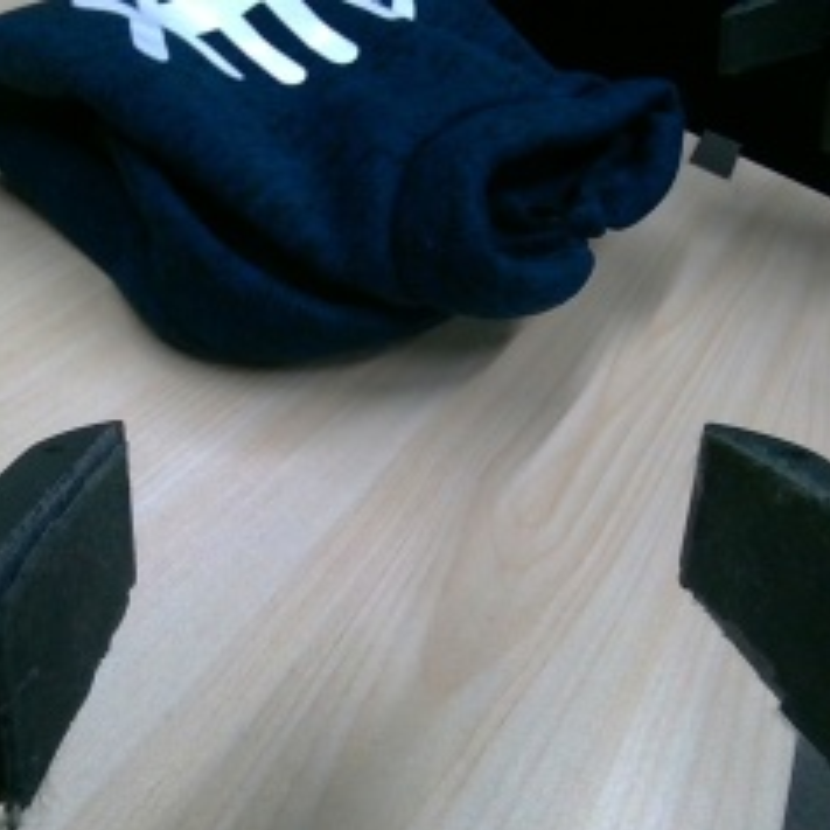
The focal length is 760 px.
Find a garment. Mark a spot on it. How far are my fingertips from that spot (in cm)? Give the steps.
Where the fingertips would meet: at (408, 471), depth ≈ 11.4 cm
Garment: at (323, 166), depth ≈ 19.8 cm
Forward = object depth − fingertip depth = 19.8 − 11.4 = 8.4 cm
Right of the fingertips ≈ -1.5 cm
Down from the fingertips ≈ -7.4 cm
Total distance = √(forward² + right² + down²) = √(8.4² + (-1.5)² + (-7.4)²) = 11.3 cm
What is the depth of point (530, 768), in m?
0.14
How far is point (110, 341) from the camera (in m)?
0.20
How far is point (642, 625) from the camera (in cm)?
17.2
